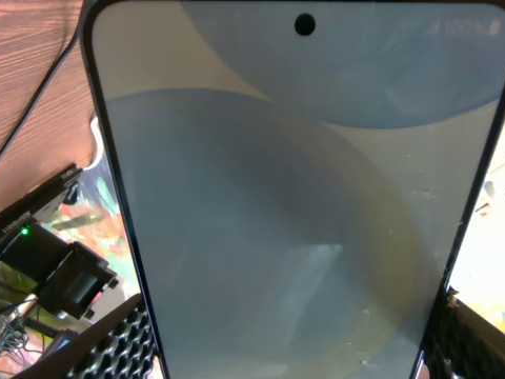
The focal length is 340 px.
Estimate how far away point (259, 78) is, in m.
0.06
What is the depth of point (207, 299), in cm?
8.7
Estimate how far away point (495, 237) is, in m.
0.99
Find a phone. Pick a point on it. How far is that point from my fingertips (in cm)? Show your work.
Where the fingertips would meet: at (273, 311), depth: about 9.5 cm
Phone: at (302, 115), depth: about 6.5 cm
Ahead = object depth - fingertip depth = 6.5 - 9.5 = -3.0 cm
Right of the fingertips: about 0.6 cm
Down from the fingertips: about -4.8 cm
Distance = sqrt(ahead^2 + right^2 + down^2) = sqrt((-3.0)^2 + 0.6^2 + (-4.8)^2) = 5.7 cm
